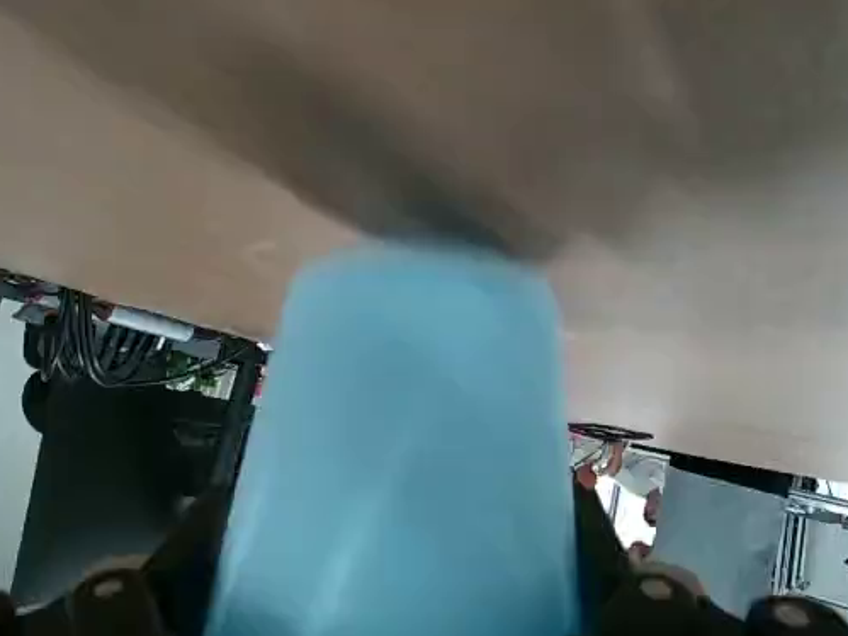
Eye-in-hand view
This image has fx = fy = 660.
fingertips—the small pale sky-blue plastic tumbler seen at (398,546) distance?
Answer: The small pale sky-blue plastic tumbler seen at (398,546) is 4.4cm away.
